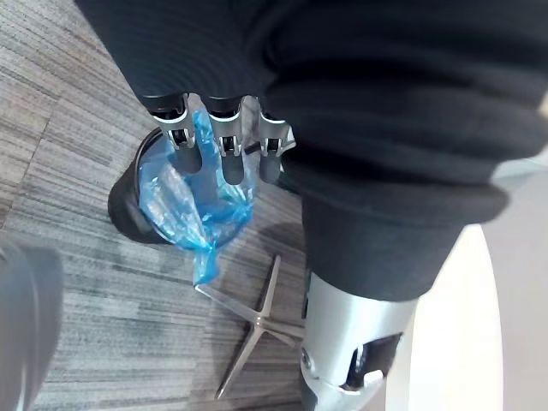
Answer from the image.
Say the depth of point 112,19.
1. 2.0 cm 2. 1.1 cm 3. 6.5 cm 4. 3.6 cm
3. 6.5 cm
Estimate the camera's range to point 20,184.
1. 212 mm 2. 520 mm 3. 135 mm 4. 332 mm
2. 520 mm
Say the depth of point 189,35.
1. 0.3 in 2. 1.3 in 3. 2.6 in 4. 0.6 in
3. 2.6 in
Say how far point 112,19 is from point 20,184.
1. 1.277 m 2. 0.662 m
2. 0.662 m
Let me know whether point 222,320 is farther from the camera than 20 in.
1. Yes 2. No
1. Yes
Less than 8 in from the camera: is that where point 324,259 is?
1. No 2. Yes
2. Yes
